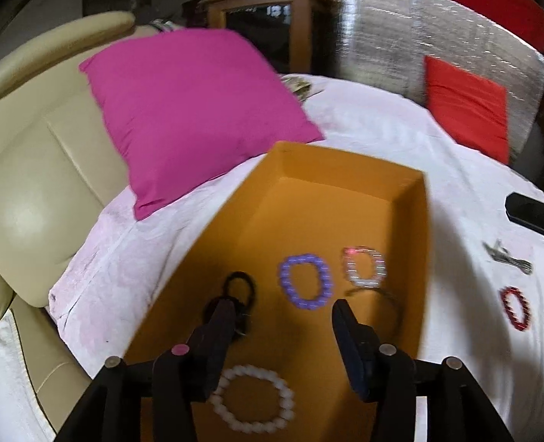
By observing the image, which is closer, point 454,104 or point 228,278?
point 228,278

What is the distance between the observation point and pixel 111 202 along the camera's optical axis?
0.322 metres

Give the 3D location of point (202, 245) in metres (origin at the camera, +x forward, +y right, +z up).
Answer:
(0.207, -0.063, -0.021)

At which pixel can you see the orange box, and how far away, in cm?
(421, 227), 20.7 cm

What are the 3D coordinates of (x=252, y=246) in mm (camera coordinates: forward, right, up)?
(261, -22, -28)

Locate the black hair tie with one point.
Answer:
[240,284]

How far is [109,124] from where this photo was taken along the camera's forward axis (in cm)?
27.9

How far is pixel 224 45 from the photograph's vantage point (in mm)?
372

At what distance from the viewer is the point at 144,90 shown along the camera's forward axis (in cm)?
28.3

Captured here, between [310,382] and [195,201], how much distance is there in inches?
10.66

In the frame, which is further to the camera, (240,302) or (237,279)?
(237,279)

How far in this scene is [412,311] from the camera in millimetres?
161

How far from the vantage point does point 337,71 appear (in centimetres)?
87.4

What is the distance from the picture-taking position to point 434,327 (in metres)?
0.172

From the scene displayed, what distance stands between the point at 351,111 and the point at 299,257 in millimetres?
459

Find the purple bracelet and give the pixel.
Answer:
[304,281]

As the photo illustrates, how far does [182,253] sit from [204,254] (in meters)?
0.065

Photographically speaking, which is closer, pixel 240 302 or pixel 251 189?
pixel 240 302

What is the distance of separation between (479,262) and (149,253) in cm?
43.3

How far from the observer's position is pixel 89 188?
0.295m
